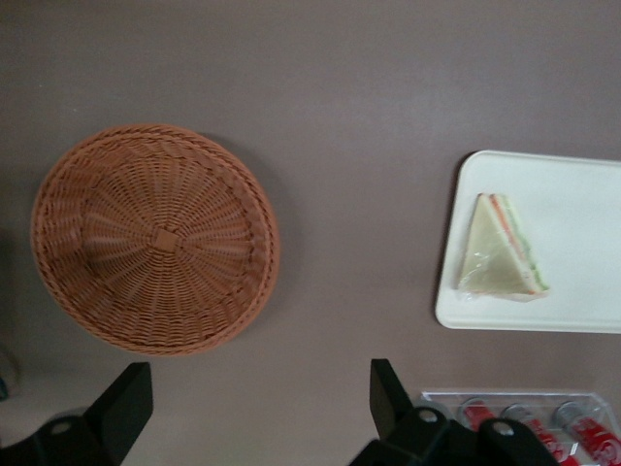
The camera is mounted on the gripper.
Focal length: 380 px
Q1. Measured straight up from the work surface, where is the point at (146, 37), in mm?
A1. 0

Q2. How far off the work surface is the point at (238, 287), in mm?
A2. 18

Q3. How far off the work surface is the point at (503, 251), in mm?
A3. 54

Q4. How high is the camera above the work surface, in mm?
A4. 504

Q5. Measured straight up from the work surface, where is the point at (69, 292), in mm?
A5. 43

